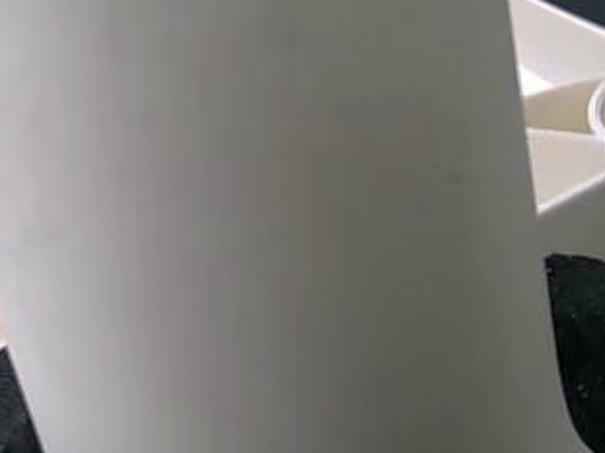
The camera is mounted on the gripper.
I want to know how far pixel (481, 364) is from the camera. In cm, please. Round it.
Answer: 6 centimetres
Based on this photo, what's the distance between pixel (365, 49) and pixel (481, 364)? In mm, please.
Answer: 25 millimetres
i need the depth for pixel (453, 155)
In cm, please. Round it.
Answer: 6 centimetres
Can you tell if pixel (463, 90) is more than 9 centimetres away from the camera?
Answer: no
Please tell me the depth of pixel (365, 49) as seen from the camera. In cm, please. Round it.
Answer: 6 centimetres
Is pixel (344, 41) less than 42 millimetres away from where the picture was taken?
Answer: no
